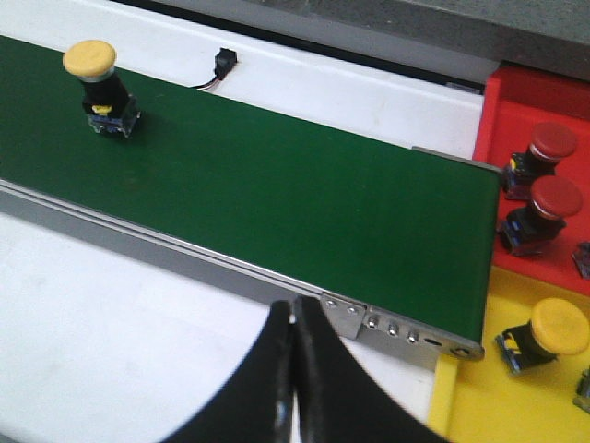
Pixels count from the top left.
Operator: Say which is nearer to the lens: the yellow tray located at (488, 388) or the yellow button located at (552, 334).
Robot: yellow button
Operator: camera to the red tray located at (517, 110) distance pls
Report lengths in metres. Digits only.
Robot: 0.509
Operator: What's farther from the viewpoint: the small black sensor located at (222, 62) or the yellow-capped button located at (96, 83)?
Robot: small black sensor
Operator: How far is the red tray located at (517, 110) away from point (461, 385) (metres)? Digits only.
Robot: 0.316
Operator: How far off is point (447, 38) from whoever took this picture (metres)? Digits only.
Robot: 0.480
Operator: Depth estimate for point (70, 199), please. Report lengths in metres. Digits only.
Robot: 0.359
